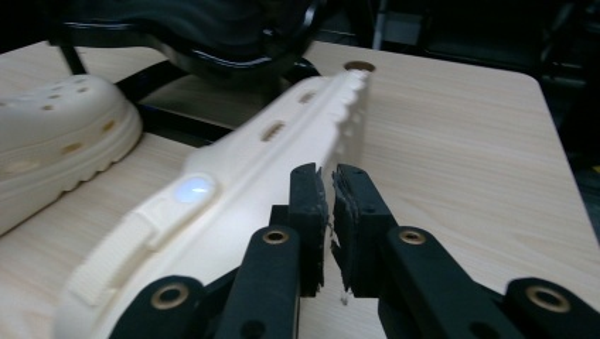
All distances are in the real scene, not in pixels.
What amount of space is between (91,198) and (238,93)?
212 millimetres

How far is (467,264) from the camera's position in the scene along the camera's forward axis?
0.713ft

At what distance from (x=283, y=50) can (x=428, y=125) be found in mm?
208

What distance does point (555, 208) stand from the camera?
0.26 metres

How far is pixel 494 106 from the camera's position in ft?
1.27

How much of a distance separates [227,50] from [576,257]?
0.30 metres

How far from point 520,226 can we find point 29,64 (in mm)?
670

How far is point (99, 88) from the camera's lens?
268 millimetres

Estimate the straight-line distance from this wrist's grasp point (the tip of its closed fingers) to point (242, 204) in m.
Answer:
0.04

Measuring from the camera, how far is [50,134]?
0.23 meters

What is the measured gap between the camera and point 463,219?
24.8 centimetres

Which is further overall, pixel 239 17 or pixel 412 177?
pixel 412 177

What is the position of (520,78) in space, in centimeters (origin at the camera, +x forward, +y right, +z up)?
(45.2, 32.7, 13.5)

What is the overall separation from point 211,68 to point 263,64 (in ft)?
0.13

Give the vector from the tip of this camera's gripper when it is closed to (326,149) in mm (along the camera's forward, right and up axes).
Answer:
(33, 4, 16)

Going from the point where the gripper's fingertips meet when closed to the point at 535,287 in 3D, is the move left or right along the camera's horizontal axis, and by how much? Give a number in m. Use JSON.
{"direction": "right", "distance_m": 0.035}

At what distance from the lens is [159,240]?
12.5 centimetres

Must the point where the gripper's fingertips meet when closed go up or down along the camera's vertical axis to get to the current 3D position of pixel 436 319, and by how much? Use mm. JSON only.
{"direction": "down", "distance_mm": 17}

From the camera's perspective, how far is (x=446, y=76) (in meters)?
0.45

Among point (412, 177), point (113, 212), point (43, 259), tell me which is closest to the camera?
point (43, 259)

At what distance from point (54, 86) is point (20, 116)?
60 mm

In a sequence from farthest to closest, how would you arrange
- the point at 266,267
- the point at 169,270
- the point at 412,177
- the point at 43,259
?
the point at 412,177
the point at 43,259
the point at 169,270
the point at 266,267

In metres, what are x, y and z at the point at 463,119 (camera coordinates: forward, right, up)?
(0.363, 0.194, 0.059)

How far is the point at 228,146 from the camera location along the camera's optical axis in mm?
171

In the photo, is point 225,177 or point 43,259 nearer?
point 225,177

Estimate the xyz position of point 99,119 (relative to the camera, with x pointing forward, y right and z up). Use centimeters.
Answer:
(26.4, -17.3, 4.3)

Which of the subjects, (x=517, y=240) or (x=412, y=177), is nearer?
(x=517, y=240)
